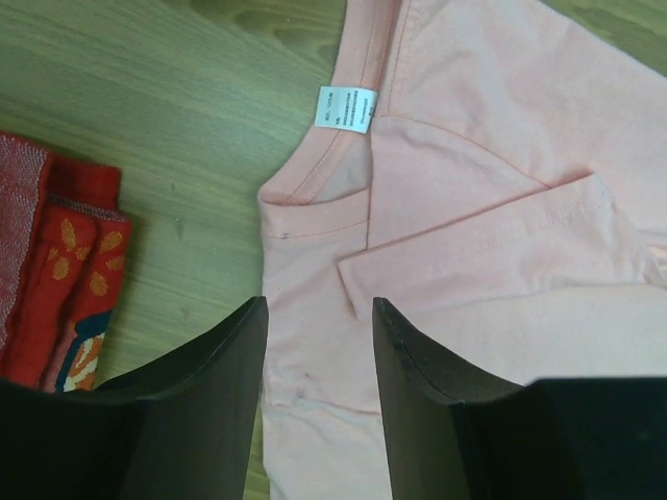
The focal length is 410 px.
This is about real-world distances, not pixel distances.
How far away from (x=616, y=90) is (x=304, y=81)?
0.655 ft

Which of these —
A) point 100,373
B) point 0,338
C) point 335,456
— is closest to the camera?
point 0,338

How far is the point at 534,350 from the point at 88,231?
29.8 centimetres

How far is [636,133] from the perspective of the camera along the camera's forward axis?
266 mm

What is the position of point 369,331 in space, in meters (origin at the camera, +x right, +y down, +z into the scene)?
(0.023, 0.053, 0.282)

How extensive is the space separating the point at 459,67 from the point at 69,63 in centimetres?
23.2

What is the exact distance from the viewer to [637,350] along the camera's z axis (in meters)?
0.299

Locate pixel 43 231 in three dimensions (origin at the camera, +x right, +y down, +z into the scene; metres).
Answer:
(-0.156, -0.012, 0.215)

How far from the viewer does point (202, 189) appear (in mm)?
255

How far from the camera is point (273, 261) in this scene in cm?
26.7

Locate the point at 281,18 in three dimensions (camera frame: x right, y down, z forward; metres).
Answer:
(-0.032, -0.139, 0.238)

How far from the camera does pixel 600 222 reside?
275mm

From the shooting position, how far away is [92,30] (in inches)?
9.15

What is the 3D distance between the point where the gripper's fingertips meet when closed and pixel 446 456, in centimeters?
9.6

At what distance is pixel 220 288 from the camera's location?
0.269 meters

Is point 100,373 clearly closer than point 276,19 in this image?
No

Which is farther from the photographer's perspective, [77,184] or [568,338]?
[568,338]

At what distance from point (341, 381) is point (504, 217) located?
159 mm

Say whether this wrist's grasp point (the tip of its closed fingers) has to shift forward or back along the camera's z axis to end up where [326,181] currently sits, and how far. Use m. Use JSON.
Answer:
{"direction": "forward", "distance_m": 0.110}

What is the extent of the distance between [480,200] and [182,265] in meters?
0.200

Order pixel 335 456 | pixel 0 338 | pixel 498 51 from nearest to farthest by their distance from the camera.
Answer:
pixel 0 338 → pixel 498 51 → pixel 335 456

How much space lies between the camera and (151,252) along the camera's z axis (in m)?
0.261

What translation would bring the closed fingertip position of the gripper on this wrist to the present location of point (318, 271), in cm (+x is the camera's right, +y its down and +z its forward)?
(-0.5, -0.8, 12.2)

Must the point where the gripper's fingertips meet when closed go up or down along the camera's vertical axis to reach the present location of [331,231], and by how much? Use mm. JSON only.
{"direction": "up", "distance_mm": 34}

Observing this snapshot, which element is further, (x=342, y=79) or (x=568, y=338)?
(x=568, y=338)

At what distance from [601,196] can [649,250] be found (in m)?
0.055

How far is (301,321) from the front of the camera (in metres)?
0.277
